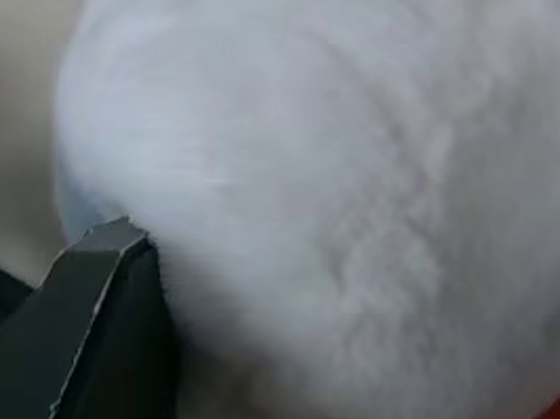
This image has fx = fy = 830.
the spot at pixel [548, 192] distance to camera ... 8.6 centimeters
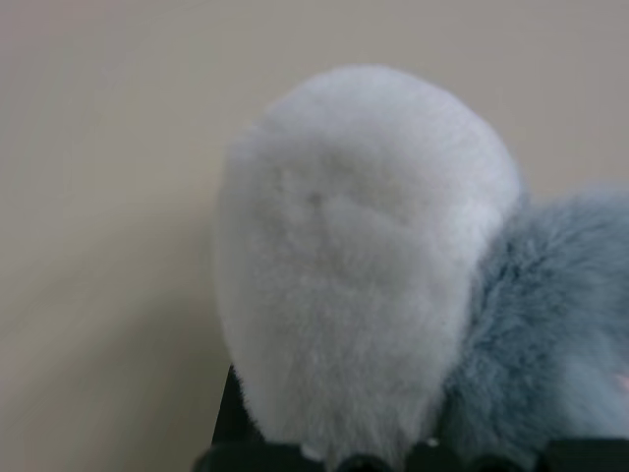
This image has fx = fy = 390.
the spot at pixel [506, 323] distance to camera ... 8.6 centimeters
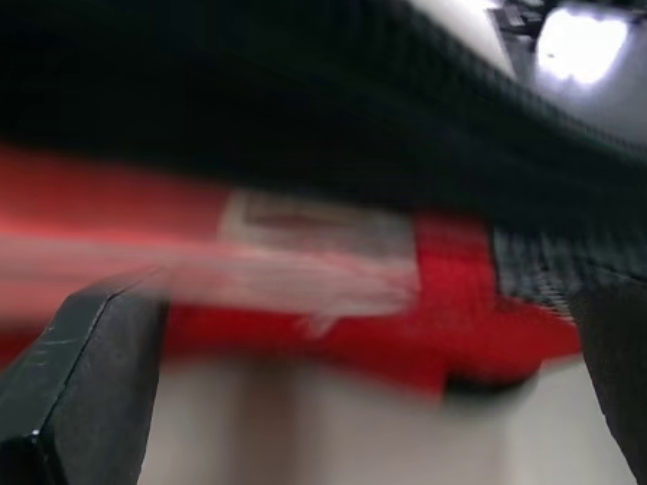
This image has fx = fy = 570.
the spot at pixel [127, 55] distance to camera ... 7.2 centimeters
